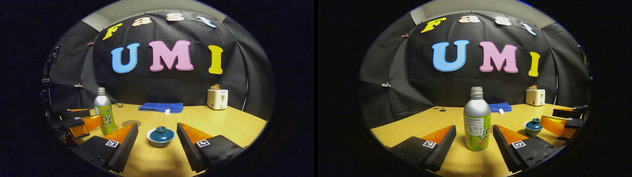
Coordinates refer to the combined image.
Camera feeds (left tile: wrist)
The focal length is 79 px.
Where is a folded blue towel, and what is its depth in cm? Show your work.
Location: (161, 107)
Edges: (138, 108), (183, 108)
Apparent size = 183 - 138 = 45 px
Physical size ~ 37.6 cm
Depth = focal length * physical size / apparent size = 79 * 37.6 / 45 = 66.0 cm
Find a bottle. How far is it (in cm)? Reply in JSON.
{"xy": [104, 115], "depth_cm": 19.2}
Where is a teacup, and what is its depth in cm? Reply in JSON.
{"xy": [160, 137], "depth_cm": 16.9}
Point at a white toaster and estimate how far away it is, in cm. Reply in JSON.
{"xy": [217, 98], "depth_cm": 46.1}
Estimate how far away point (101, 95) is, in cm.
20.3
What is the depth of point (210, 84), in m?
0.624
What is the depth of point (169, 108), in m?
0.605
